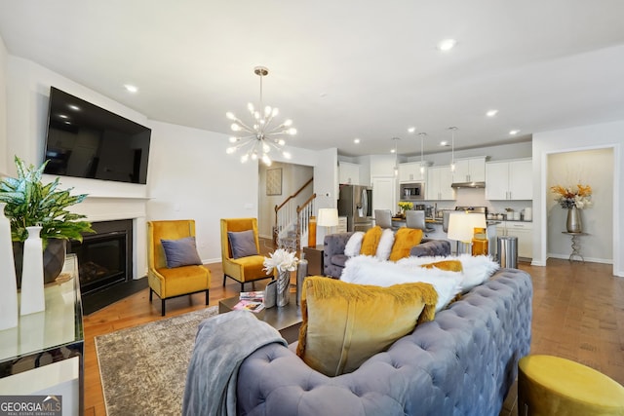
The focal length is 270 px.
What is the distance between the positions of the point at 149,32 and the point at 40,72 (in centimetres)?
171

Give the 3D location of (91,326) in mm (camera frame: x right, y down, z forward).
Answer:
(-2227, 1200, 2744)

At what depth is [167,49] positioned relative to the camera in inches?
101

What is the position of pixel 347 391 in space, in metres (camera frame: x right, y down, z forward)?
(0.10, 0.50, 0.74)

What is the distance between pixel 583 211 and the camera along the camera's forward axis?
5.95m

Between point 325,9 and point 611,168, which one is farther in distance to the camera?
point 611,168

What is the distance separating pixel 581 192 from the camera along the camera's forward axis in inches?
227

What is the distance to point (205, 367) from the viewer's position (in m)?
0.99

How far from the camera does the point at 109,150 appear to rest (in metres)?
3.78

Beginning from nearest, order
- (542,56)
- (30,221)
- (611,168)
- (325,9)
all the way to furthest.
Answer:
(30,221), (325,9), (542,56), (611,168)

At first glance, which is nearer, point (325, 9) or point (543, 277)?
point (325, 9)

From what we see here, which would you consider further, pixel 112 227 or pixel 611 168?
pixel 611 168

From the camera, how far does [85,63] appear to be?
9.50 feet

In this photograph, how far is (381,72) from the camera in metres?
2.99

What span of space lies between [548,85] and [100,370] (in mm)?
5358

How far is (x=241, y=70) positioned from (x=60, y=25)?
1499 mm

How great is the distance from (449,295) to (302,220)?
5.95 meters

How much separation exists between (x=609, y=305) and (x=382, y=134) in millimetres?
4233

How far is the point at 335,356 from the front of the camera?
1021 mm

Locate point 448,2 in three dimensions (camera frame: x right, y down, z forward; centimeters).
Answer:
(97, -147, 194)

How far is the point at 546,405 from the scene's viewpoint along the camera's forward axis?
4.26 ft

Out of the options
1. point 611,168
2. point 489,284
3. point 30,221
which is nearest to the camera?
point 30,221

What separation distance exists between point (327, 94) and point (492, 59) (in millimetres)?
1825
